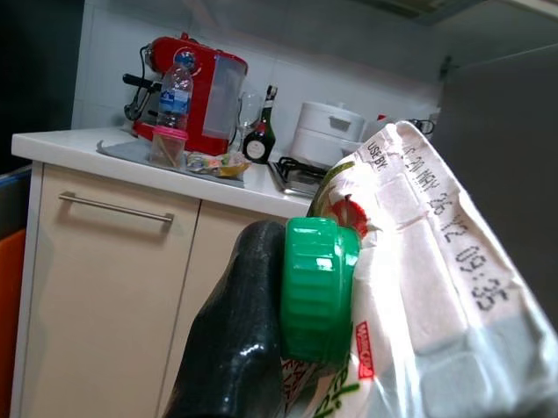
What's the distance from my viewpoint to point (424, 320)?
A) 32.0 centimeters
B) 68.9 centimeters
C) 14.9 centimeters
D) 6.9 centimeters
D
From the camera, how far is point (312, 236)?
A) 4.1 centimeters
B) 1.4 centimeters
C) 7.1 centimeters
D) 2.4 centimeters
C
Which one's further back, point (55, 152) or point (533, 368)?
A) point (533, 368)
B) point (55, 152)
B
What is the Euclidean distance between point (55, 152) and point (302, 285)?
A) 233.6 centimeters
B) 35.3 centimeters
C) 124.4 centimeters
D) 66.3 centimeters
D
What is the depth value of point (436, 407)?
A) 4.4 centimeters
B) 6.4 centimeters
B
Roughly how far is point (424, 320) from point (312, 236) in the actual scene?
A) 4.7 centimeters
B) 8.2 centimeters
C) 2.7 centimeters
C
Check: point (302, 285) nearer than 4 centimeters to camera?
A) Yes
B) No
B
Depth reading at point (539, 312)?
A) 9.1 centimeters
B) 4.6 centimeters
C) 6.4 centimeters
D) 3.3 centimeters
C
